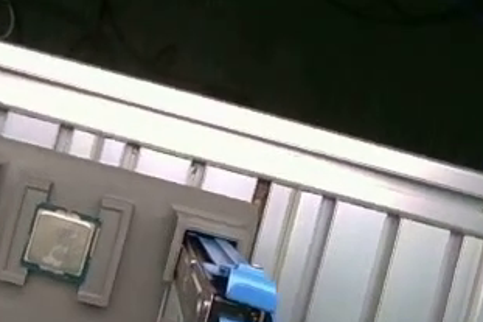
Q: teleop here, will the processor chip fit between the pads at 2.5 in open? Answer yes or no.
A: yes
Q: The processor chip is how far from the camera in inches? Tell me briefly.
A: It's roughly 13.2 in from the lens.
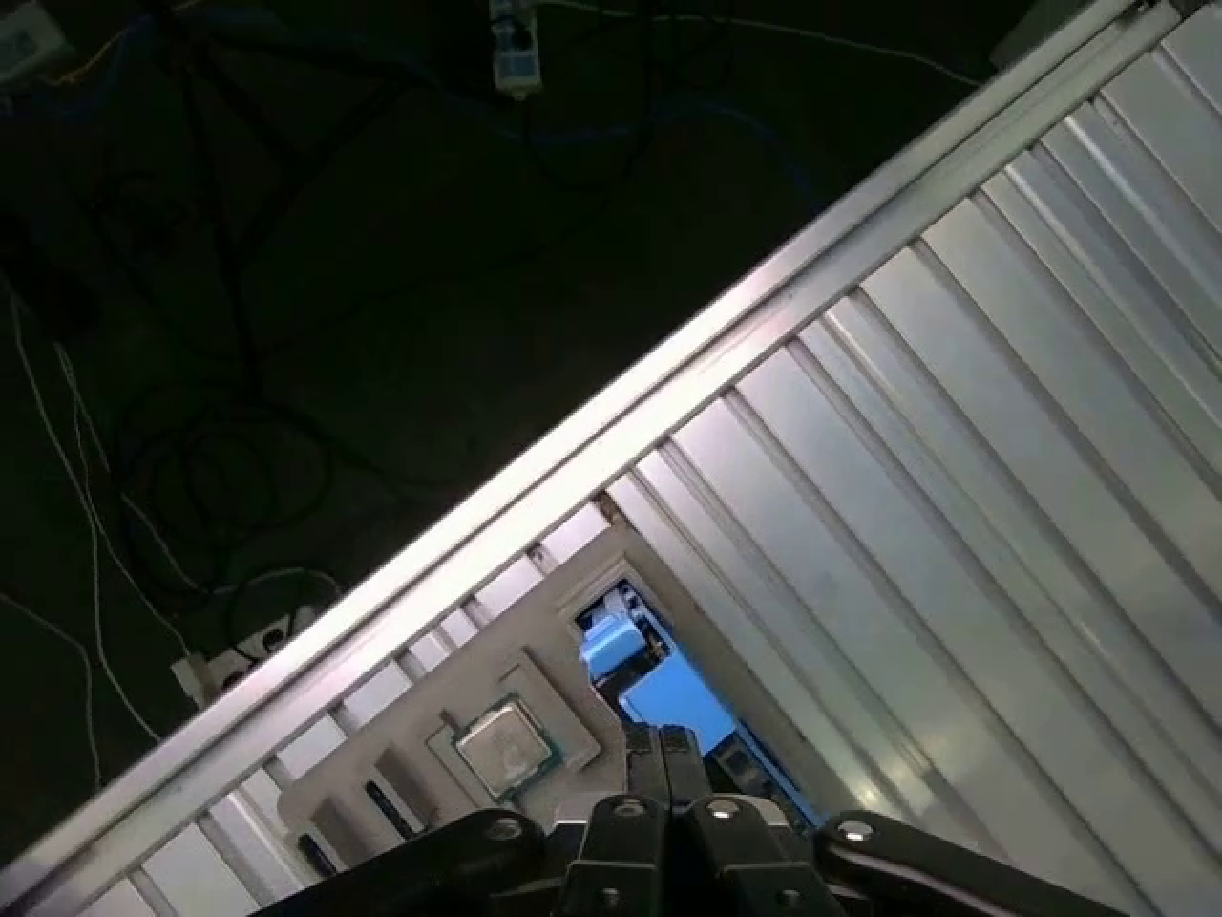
Q: The processor chip is how far from the camera in inches? Tell me briefly.
A: It's roughly 13.1 in from the lens.
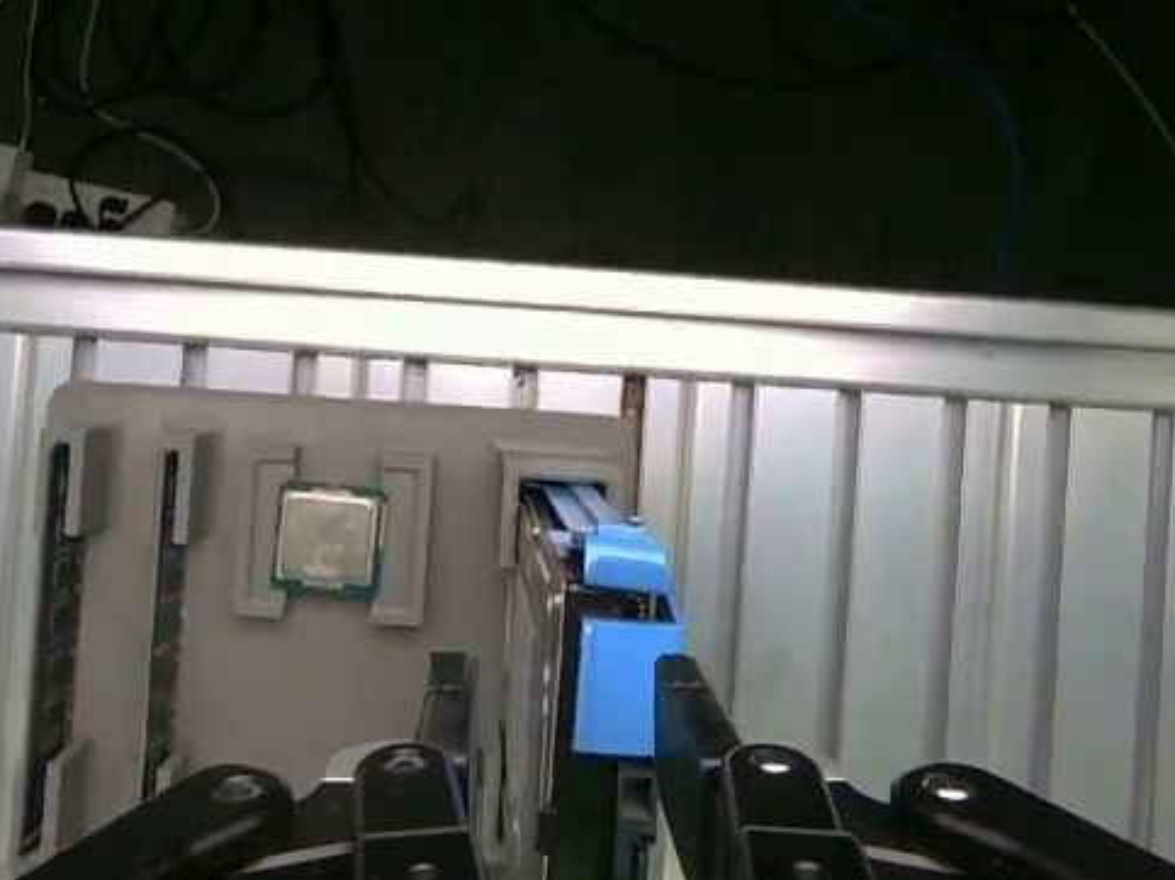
Q: The processor chip near [329, 523] is how far from the camera in inches? Tell me briefly.
A: It's roughly 12.8 in from the lens.
